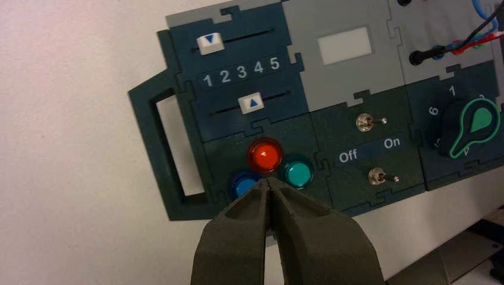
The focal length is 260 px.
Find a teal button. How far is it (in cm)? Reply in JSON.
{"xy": [296, 173], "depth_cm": 22.5}
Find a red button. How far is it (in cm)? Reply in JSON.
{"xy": [265, 156], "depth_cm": 22.0}
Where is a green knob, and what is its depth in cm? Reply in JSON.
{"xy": [472, 127], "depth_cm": 23.3}
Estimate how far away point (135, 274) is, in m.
0.310
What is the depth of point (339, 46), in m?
0.232
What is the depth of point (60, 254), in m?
0.297
